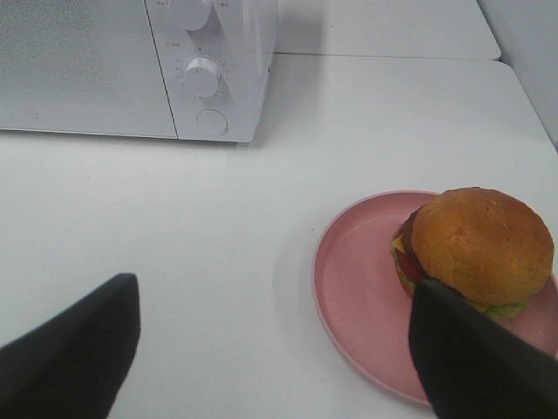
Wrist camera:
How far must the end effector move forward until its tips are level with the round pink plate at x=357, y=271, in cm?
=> ~24.5 cm
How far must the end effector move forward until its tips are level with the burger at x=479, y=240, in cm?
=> ~17.1 cm
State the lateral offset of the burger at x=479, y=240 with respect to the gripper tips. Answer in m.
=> right 0.143 m
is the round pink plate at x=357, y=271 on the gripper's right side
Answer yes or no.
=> yes
